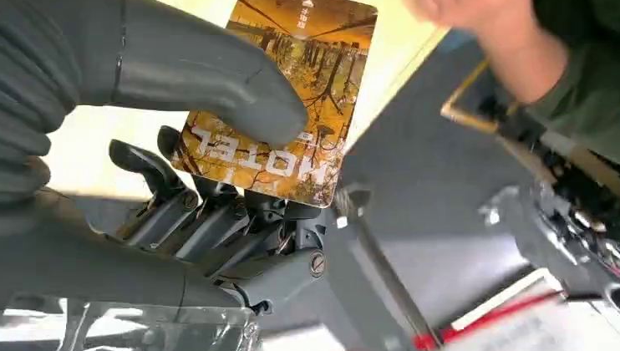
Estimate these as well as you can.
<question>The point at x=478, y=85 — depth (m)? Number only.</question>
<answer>1.90</answer>
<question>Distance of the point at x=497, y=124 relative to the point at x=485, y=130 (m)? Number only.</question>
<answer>0.11</answer>
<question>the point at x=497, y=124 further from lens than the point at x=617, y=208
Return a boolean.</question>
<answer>true</answer>
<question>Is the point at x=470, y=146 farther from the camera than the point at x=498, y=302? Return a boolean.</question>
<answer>false</answer>
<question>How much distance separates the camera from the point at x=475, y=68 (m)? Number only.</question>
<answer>1.78</answer>
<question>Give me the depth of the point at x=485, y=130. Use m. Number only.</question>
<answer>2.25</answer>
